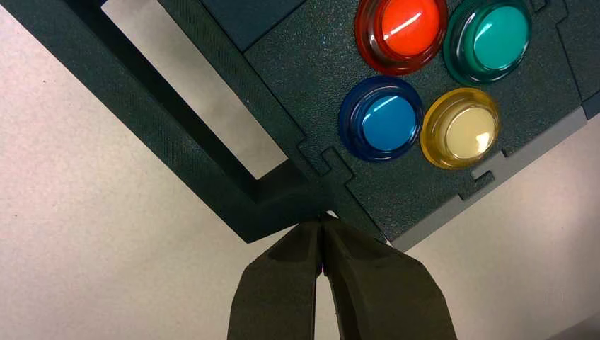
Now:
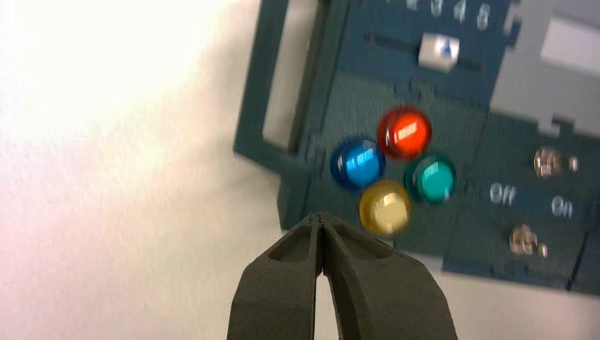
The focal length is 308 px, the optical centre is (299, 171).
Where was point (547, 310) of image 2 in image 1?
[543, 182]
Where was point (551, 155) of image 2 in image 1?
out of view
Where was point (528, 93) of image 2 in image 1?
out of view
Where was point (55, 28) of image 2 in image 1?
out of view
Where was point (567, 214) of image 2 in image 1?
out of view
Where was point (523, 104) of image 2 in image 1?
out of view
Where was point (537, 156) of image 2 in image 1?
out of view
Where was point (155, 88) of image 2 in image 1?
out of view
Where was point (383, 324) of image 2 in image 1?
on the gripper
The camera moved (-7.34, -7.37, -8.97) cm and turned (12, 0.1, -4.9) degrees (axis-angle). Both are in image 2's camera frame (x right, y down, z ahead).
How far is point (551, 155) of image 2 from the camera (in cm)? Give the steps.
Same point in image 1: out of view, so can't triangulate
Depth by eye ≈ 20.4 cm
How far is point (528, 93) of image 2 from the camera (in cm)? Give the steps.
Same point in image 1: out of view, so can't triangulate
Depth by eye ≈ 19.6 cm
